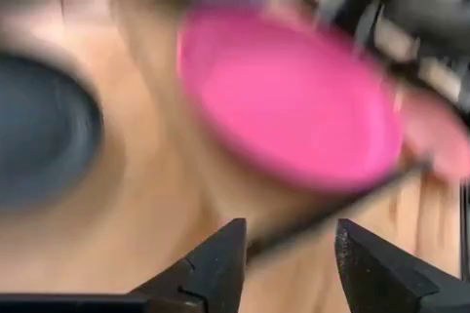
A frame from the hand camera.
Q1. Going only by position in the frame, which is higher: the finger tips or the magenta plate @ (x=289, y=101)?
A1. In the frame, the magenta plate @ (x=289, y=101) appears higher than the finger tips.

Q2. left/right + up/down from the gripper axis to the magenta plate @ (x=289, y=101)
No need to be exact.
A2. It's 1 centimeter right and 2 centimeters up.

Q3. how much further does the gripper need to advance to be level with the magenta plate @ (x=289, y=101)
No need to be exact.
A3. 20 centimeters from the fingertips.

